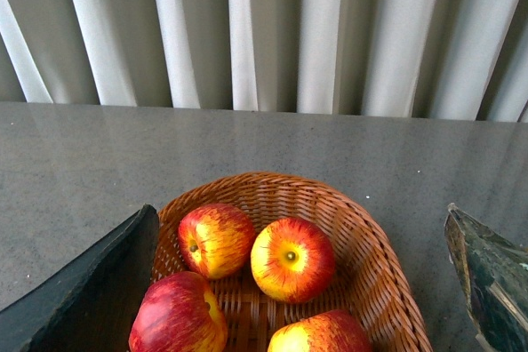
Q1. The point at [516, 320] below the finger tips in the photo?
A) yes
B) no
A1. A) yes

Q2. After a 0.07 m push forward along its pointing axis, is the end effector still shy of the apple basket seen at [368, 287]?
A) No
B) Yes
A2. B) Yes

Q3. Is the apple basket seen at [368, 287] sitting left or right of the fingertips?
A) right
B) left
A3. A) right

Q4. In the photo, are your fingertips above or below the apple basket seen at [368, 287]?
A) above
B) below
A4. A) above

